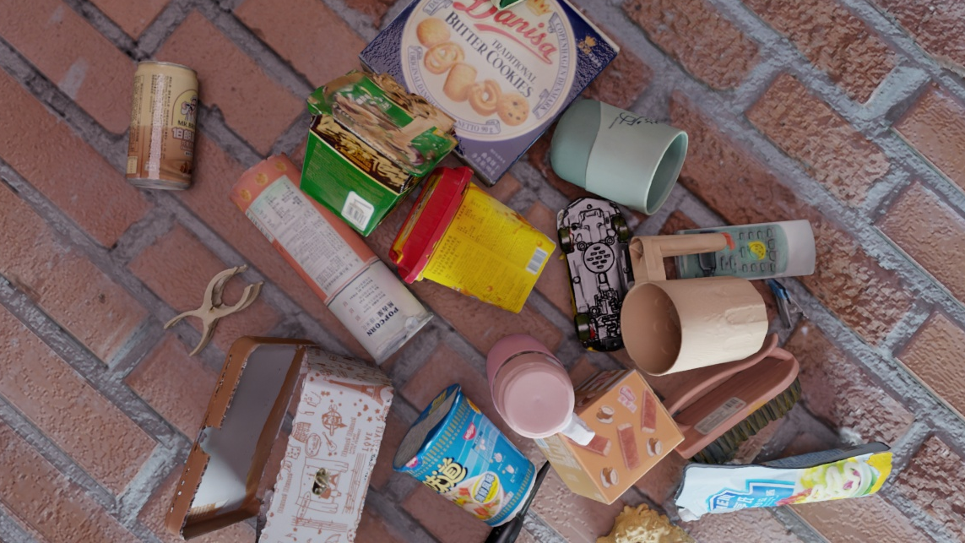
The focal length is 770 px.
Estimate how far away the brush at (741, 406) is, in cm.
73.8
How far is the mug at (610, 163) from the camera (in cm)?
73.1
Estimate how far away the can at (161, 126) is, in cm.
74.4
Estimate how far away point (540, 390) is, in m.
0.64
